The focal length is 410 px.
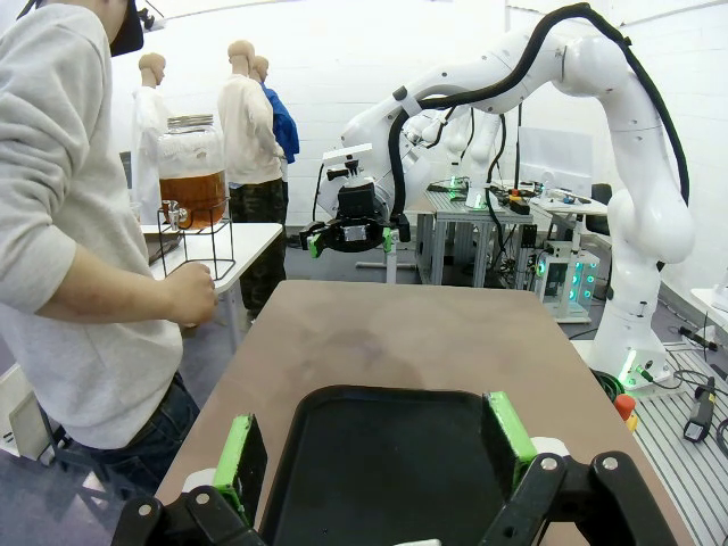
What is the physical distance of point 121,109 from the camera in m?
3.467

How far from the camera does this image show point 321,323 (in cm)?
74.6

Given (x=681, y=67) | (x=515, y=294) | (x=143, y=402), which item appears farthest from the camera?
(x=681, y=67)

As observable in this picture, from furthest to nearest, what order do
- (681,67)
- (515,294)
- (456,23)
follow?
(456,23), (681,67), (515,294)

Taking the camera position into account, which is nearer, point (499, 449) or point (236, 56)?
point (499, 449)

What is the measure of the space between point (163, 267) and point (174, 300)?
1.845 ft

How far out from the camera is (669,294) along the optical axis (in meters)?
2.623

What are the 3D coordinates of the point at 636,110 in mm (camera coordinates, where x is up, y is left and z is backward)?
(273, -437, -524)

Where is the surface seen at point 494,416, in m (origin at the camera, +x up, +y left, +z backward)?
(-0.042, -0.039, -0.118)

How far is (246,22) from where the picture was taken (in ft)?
11.132

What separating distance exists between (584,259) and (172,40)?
4.272 metres

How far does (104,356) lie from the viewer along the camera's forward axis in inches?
17.58

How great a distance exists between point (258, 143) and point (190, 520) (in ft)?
6.979

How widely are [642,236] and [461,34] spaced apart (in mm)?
3618

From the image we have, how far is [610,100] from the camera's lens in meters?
0.543

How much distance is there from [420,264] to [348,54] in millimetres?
2144

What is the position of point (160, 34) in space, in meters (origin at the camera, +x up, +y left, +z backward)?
(2.570, 2.144, -3.403)

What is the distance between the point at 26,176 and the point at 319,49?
151.25 inches

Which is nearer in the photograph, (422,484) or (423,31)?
(422,484)

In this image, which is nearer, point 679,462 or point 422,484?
point 422,484

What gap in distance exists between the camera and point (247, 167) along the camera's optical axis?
2048 millimetres

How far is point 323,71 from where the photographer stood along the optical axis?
11.725 ft

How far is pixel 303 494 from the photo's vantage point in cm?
39.1
